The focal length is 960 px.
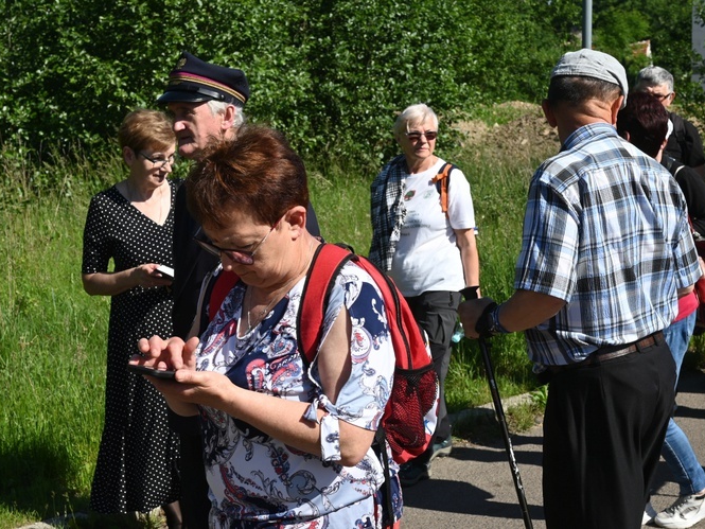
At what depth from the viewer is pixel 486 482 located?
5370mm

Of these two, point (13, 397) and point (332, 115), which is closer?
point (13, 397)

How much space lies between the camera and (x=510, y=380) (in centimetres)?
681

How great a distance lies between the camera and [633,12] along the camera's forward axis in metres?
52.1

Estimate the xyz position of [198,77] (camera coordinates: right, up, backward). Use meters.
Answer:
(-0.58, 0.71, -3.64)

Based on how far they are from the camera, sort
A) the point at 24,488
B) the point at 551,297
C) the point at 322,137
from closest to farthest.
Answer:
the point at 551,297 < the point at 24,488 < the point at 322,137

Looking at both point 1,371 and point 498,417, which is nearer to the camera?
point 498,417

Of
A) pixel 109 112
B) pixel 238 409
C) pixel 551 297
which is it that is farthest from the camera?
pixel 109 112

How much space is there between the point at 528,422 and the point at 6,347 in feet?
11.1

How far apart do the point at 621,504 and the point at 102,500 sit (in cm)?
234

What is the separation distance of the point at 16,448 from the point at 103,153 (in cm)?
702

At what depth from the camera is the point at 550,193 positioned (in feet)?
10.2

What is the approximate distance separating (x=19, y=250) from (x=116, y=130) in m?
3.83

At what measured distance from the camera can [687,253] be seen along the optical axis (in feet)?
11.2

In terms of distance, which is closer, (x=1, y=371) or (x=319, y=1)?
(x=1, y=371)

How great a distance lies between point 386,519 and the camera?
2517mm

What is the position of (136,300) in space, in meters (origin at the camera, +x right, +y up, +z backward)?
(-0.98, -0.16, -4.34)

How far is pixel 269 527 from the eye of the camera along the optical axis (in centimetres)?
236

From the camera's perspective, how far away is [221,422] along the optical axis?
2462mm

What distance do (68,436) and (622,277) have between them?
10.9 ft

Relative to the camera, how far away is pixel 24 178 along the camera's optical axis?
9.98m

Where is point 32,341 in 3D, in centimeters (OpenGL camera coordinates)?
(-207, -50, -621)

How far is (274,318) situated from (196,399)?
0.29m
